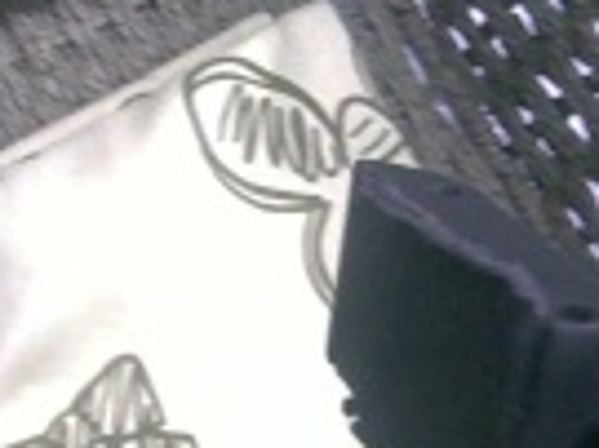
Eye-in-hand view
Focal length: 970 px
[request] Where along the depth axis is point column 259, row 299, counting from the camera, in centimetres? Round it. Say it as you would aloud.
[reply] Twenty-two centimetres.
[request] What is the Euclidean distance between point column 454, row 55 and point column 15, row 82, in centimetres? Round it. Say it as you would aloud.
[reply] Eleven centimetres.
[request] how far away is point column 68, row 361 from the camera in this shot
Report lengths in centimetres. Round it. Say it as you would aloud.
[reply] Nineteen centimetres.
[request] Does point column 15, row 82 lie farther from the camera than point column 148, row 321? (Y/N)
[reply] Y.
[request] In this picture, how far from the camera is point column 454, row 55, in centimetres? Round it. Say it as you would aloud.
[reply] Twenty-seven centimetres.
